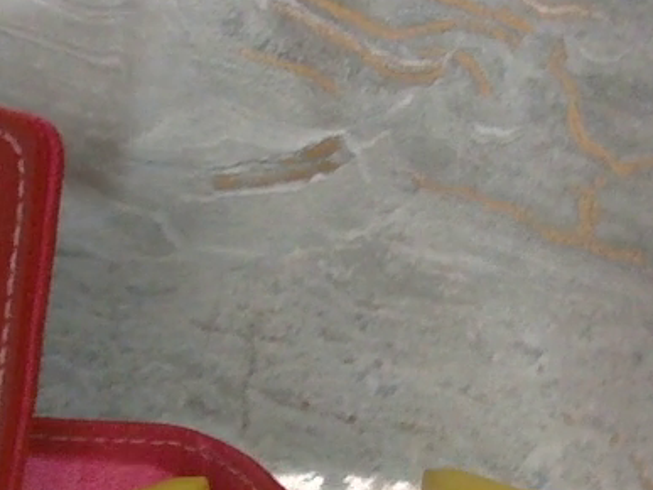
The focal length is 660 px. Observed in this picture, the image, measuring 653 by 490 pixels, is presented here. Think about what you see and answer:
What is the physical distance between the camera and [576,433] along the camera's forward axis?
11.9 cm

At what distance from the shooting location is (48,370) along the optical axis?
119mm

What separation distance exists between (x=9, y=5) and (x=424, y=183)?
77mm

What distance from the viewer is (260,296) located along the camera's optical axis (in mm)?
116

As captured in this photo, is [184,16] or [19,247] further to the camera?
[184,16]

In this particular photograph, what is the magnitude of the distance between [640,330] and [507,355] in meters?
0.024

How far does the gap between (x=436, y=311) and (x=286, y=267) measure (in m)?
0.027

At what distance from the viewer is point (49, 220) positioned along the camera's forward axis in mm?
83

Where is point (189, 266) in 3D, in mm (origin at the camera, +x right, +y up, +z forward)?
(-24, -4, 116)

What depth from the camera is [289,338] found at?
11.7cm

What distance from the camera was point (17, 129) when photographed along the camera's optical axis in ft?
0.272

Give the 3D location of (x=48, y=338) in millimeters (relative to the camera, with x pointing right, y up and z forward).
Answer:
(-51, -17, 118)

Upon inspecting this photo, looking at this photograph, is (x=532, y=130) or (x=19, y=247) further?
(x=532, y=130)

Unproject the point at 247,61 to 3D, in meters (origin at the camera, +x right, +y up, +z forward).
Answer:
(-0.013, 0.031, 0.111)

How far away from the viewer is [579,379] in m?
0.118

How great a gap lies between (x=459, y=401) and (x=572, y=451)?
0.023 meters

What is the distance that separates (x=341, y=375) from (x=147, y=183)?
0.158 feet

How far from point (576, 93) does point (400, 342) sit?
5.2 cm

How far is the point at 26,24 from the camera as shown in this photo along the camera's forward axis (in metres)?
0.111

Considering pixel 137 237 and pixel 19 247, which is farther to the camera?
pixel 137 237

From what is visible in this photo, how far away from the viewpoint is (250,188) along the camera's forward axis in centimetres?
11.4
